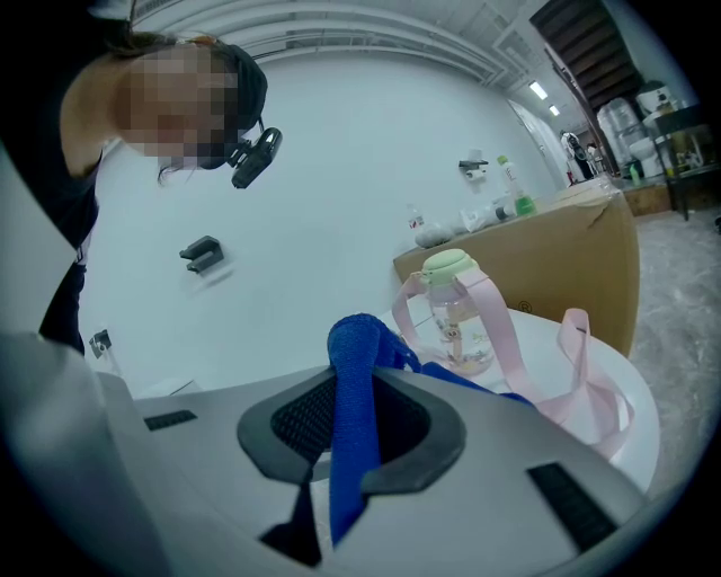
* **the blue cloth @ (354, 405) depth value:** 8 centimetres.
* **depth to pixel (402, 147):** 89 centimetres.
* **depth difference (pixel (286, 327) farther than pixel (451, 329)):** 53 centimetres.
